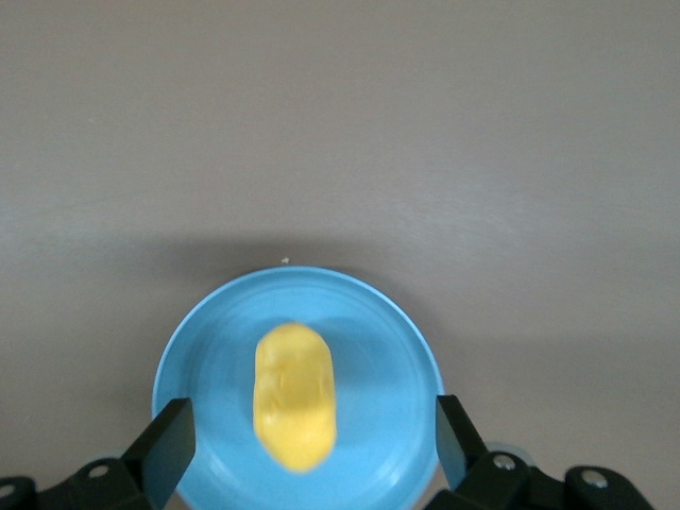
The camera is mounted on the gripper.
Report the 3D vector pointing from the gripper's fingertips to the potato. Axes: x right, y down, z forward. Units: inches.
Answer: (-0.7, 0.9, 3.2)
